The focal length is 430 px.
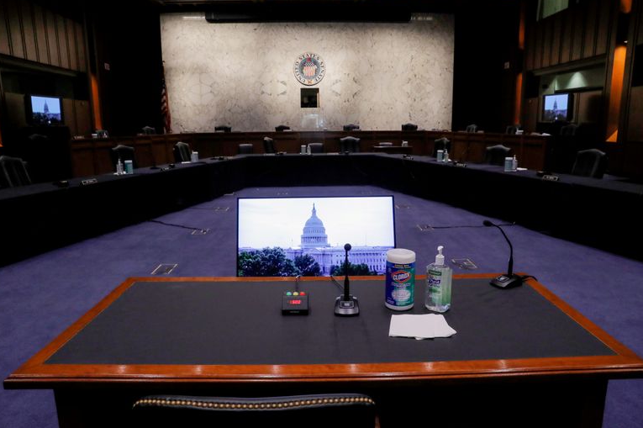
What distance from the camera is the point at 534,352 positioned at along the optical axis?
1084 millimetres

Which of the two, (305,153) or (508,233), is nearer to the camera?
(508,233)

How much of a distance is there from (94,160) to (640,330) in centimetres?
847

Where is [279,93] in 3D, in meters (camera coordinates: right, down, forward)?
(-1.17, -3.34, 11.91)

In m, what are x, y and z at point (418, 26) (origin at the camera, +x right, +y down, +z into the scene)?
(2.70, -5.23, 11.90)

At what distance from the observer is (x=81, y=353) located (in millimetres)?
1114

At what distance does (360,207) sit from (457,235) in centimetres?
326

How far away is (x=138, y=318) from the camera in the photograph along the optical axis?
52.5 inches

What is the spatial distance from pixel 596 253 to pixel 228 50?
1061 centimetres

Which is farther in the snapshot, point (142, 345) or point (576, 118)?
point (576, 118)

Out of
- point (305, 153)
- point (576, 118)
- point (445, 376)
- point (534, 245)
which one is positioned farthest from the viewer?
point (576, 118)

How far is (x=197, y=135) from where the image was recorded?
1035 centimetres

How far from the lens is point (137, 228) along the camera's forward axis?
510cm

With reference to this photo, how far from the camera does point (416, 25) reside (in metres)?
11.9

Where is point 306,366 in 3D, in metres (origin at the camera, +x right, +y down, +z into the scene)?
(-0.04, 0.37, 1.02)

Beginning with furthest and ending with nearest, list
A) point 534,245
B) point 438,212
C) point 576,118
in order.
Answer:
point 576,118
point 438,212
point 534,245

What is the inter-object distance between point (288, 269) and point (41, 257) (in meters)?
3.37

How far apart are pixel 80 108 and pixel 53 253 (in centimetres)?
753

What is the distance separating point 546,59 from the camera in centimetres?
1005

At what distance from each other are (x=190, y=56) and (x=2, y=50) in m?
4.64

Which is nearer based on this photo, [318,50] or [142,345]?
[142,345]

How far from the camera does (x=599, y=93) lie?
8862 mm

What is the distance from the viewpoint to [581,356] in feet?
3.48
